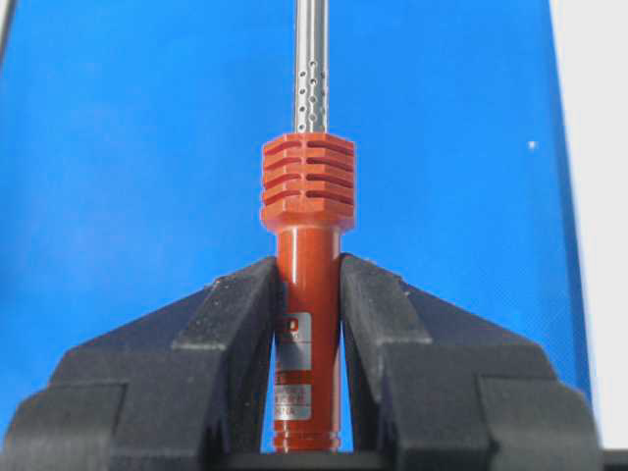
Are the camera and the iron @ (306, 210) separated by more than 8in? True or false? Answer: False.
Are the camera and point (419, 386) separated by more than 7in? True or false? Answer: False.
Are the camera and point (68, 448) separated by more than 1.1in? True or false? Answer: True.
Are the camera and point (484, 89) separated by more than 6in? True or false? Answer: True.
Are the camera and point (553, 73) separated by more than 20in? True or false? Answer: False.
